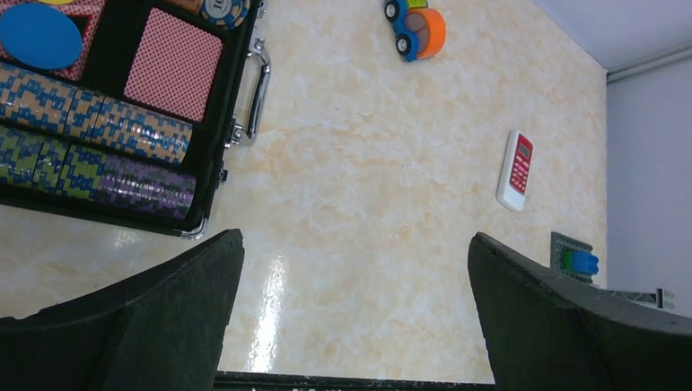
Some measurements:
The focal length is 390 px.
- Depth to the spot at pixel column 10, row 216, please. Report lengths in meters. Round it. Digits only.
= 0.29
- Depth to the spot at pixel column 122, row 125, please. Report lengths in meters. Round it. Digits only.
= 0.30
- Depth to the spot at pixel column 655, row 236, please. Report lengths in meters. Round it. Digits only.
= 0.79
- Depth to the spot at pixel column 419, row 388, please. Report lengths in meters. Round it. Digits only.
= 0.48
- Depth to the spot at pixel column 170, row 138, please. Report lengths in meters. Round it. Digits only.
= 0.32
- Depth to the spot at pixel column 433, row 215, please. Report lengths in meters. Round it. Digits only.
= 0.53
